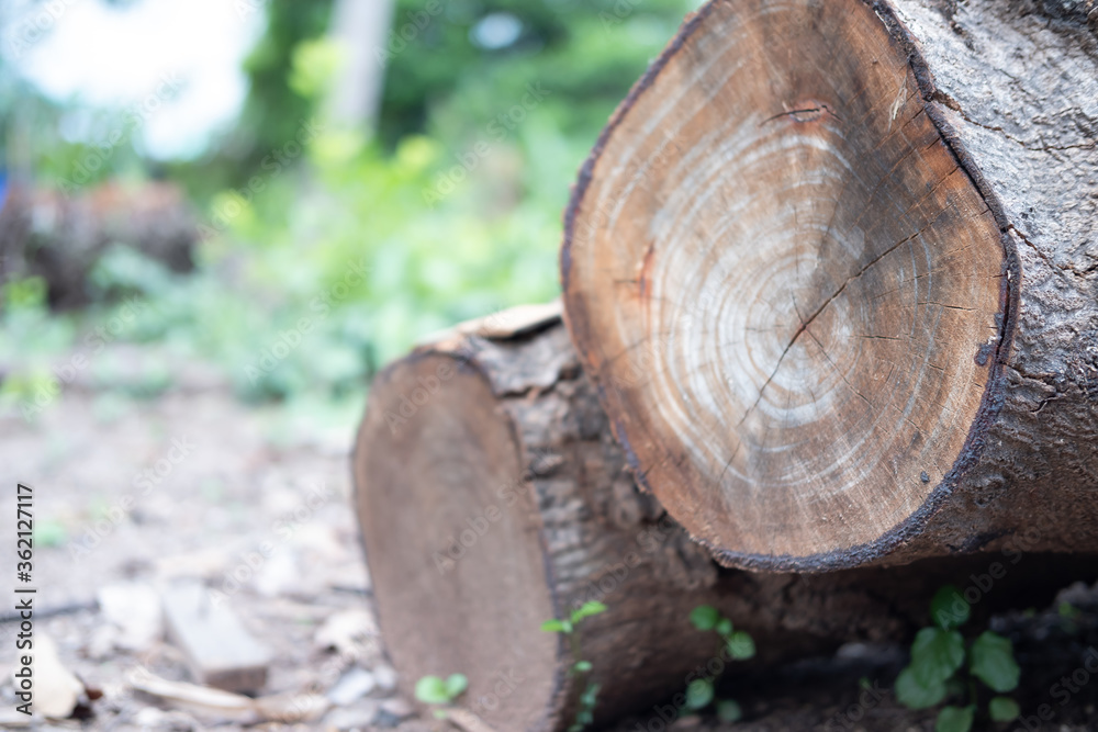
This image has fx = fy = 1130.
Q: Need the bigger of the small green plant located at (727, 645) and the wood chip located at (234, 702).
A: The wood chip comes out bigger.
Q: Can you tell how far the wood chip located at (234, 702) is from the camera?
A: Estimated at 64 cm.
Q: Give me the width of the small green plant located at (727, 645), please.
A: Around 3 cm, I'd say.
